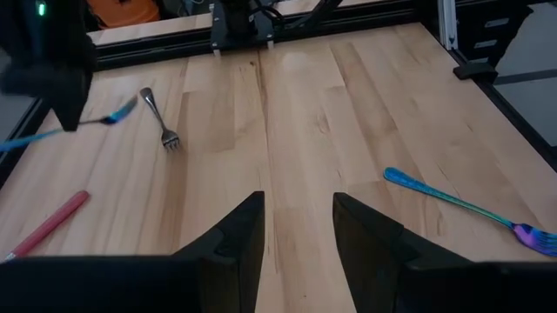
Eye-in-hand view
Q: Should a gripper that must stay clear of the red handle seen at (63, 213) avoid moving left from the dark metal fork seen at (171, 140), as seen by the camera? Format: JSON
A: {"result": "yes"}
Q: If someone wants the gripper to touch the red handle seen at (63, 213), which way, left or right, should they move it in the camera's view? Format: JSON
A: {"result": "left"}
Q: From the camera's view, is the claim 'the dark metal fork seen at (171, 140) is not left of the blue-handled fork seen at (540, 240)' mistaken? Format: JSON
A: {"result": "yes"}
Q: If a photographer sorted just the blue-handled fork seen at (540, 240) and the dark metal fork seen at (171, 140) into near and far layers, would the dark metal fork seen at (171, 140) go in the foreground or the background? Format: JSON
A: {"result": "the background"}
